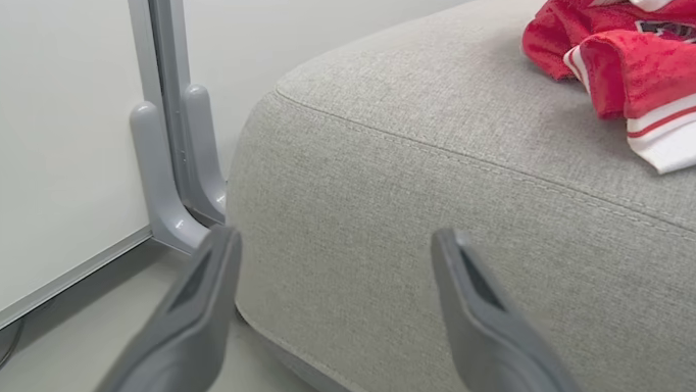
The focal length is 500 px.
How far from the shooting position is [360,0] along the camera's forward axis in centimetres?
89.5

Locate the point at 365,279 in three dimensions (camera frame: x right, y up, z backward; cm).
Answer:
(1.3, -5.9, -34.8)

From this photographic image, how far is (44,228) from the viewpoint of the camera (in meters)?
0.536

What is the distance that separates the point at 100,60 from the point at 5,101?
0.346 feet

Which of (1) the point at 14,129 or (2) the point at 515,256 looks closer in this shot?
(2) the point at 515,256

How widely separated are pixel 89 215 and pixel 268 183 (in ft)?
1.011

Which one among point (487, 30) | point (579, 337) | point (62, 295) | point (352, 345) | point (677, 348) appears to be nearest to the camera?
point (677, 348)

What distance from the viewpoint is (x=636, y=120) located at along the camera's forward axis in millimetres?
257

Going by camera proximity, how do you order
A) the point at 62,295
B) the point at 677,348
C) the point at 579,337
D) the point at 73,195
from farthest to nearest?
the point at 62,295
the point at 73,195
the point at 579,337
the point at 677,348

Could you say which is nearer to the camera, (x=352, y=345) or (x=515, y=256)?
(x=515, y=256)

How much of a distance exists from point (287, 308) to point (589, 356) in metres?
0.238

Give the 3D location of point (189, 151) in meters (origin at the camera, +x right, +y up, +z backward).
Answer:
(-0.215, 0.060, -0.679)

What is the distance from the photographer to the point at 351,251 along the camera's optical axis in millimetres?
349

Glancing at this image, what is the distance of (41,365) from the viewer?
0.562m

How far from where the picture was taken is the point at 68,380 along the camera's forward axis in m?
0.547

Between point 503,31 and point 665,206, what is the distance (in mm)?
244

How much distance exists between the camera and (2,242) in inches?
19.72

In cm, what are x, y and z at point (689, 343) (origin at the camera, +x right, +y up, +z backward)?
(16.9, -7.3, -23.8)

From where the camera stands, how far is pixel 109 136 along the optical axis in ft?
1.867

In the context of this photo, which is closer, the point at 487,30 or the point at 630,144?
the point at 630,144

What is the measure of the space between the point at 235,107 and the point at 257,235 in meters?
0.369

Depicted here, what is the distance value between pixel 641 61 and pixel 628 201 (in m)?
0.071

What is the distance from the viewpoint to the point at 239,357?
58.1 centimetres
